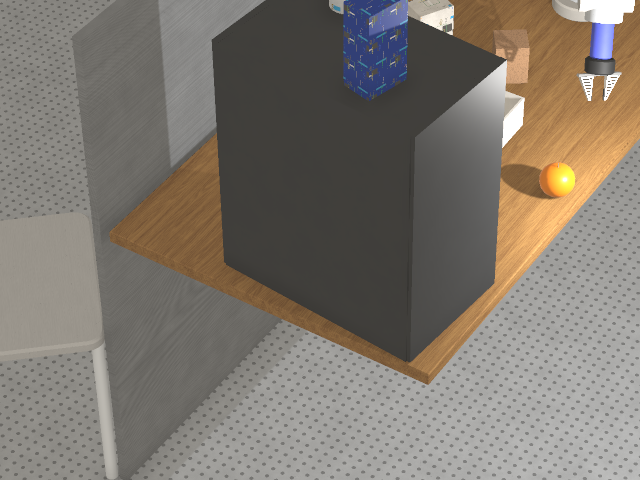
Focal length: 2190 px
Taking depth into account, pixel (477, 60) and the box located at (514, 52) are 0.82 m apart.
Between pixel (267, 33) and the box located at (514, 52), the more distant from the lens is the box located at (514, 52).
In camera coordinates, pixel (438, 176) has a depth of 3.98 m.
The picture puts pixel (484, 33) at a depth of 5.00 m.
